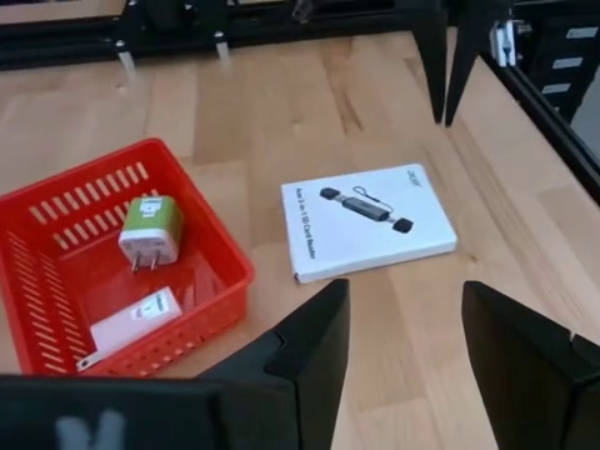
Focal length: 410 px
Input: Select the object that is smaller in real life: the box at (x=361, y=223) or the green-and-white plug.
Output: The green-and-white plug
Input: Which way must the box at (x=361, y=223) move to reach the green-and-white plug, left or right?
Output: Left
Input: When the red basket at (x=119, y=264) is moved to the box at (x=361, y=223), does it go right or left in the photo?
Output: Right
